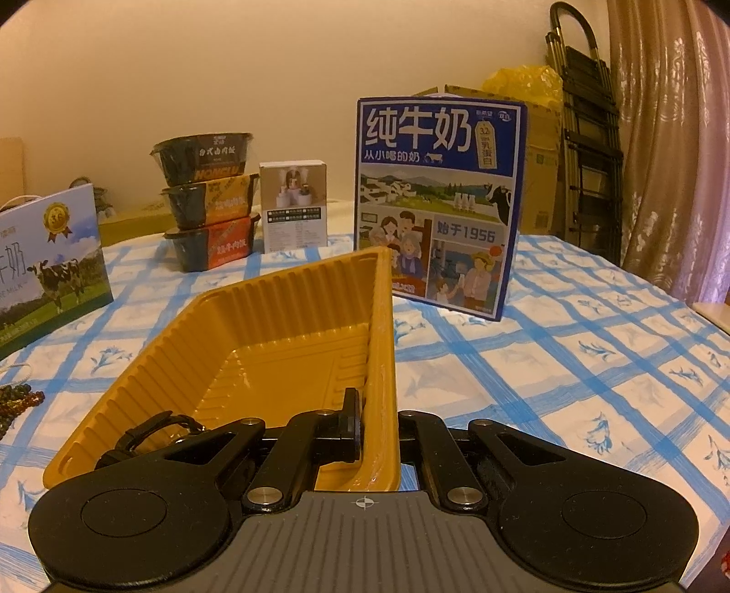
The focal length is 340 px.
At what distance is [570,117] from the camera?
1.132 m

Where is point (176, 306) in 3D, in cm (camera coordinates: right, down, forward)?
(-27.1, -1.2, 43.9)

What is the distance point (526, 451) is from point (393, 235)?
40.8cm

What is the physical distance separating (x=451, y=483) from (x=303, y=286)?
0.838 ft

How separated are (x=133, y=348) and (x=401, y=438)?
1.230 ft

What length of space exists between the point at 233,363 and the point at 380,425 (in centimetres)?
23.4

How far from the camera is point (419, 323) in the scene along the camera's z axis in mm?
412

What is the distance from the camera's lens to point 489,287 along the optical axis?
0.412 meters

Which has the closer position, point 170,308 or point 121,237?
point 170,308

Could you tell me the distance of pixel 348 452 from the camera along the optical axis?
89mm

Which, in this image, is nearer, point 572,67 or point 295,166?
point 295,166

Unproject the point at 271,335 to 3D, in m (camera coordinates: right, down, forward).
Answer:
(-0.089, 0.019, 0.315)

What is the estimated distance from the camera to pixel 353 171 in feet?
3.937

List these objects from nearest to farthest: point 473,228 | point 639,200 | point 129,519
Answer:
point 129,519, point 473,228, point 639,200

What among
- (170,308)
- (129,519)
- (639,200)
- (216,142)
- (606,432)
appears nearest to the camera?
(129,519)

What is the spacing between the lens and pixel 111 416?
0.164m

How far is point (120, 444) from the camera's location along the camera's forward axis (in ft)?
0.496

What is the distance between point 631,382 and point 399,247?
0.345m

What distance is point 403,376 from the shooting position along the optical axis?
31.6 cm

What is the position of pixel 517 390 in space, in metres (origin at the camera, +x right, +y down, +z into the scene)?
(0.144, 0.070, 0.293)

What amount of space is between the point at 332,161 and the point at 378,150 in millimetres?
840

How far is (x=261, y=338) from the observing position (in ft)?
1.041

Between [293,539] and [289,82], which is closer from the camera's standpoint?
[293,539]
